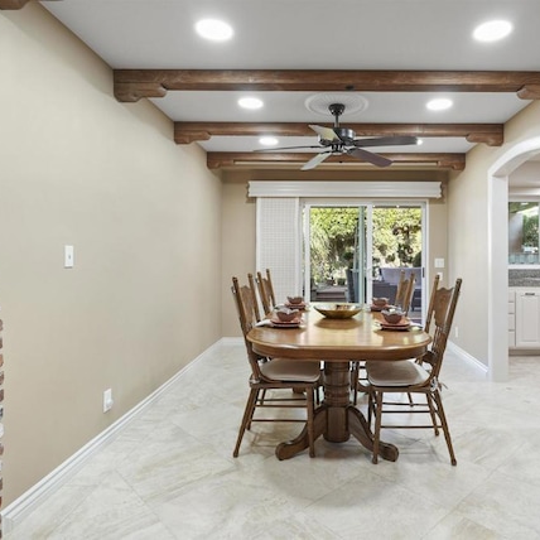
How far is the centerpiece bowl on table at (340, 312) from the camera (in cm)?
309.8
